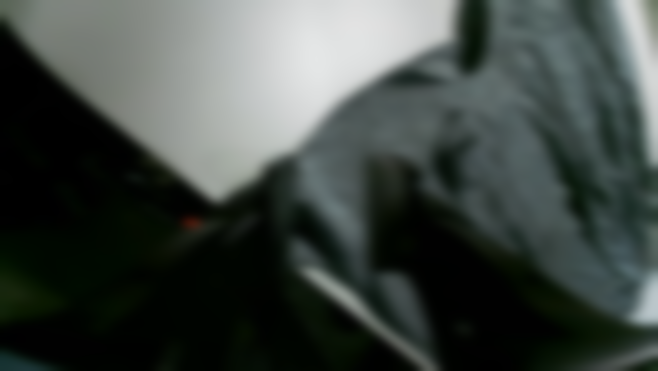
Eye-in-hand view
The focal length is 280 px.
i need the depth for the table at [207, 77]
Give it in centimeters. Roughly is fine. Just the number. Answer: 16
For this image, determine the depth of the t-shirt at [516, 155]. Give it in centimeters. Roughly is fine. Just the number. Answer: 28
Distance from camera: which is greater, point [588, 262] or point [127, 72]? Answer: point [588, 262]
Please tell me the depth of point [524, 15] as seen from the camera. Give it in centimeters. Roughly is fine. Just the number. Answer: 25
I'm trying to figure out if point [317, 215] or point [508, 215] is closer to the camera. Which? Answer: point [317, 215]
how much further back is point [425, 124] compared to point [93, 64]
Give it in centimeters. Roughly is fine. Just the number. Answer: 9
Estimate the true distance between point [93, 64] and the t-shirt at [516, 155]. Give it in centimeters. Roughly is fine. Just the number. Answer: 34
